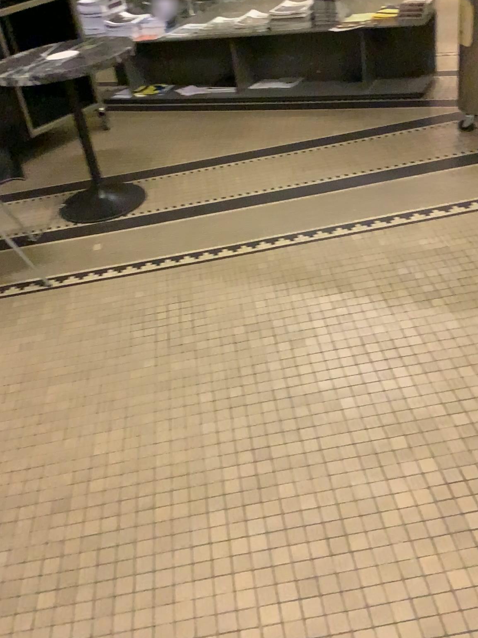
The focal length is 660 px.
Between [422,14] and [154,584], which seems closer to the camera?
[154,584]

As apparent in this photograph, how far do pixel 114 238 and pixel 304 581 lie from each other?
1894 millimetres

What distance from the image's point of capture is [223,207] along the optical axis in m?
3.05

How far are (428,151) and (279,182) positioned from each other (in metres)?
0.76

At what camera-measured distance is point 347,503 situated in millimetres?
1595

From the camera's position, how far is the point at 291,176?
323cm

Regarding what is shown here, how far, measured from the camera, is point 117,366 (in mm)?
2165

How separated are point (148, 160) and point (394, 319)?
203cm

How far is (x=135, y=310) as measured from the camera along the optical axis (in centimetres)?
243

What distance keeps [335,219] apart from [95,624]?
1869 millimetres

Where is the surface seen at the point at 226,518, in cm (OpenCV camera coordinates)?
(-3, 48, 161)

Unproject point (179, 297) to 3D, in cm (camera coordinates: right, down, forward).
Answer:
(-22, -8, 246)

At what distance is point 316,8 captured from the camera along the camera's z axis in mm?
4067

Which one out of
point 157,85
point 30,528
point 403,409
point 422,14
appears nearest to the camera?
point 30,528

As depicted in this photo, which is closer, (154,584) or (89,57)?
(154,584)

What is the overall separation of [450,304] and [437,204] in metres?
0.73

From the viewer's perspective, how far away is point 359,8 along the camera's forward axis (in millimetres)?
4017

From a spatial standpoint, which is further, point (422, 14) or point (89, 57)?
point (422, 14)

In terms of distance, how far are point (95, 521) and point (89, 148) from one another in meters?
2.10

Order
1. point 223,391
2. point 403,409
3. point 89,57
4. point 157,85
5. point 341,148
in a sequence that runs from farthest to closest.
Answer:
point 157,85, point 341,148, point 89,57, point 223,391, point 403,409

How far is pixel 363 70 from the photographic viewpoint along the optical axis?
13.7 ft

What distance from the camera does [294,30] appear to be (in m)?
4.05

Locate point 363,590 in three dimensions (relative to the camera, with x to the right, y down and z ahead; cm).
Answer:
(26, 57, 140)
